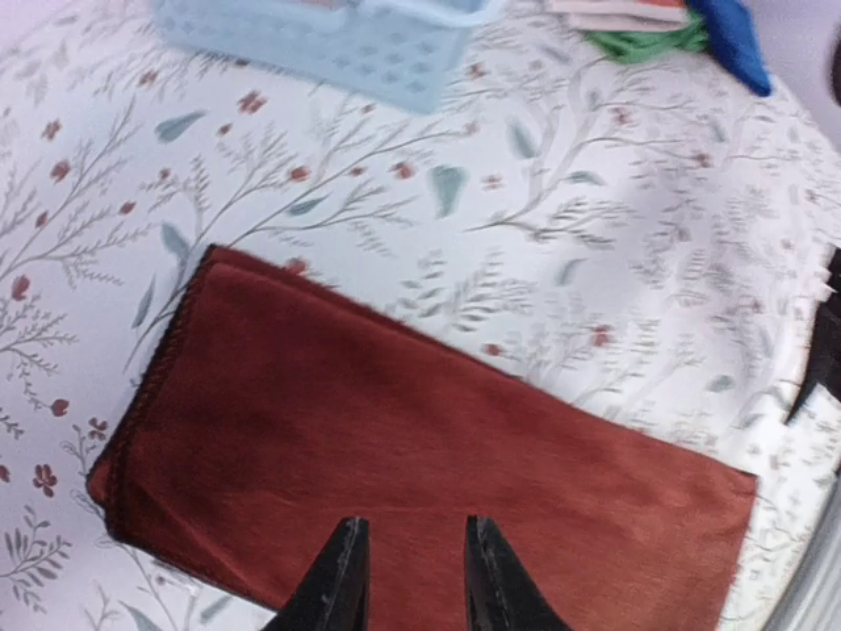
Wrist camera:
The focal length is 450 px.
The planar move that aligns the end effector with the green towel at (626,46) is 15.9 cm to the right and 14.9 cm up.
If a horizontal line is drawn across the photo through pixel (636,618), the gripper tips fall above it.
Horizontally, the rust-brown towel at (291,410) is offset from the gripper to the left.
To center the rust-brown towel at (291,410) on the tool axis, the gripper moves 5.3 cm to the left and 2.8 cm down.
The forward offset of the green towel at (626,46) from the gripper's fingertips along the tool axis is 27.4 cm.
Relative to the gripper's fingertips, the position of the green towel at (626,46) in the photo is higher.
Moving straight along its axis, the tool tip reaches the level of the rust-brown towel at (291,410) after 8.1 cm.
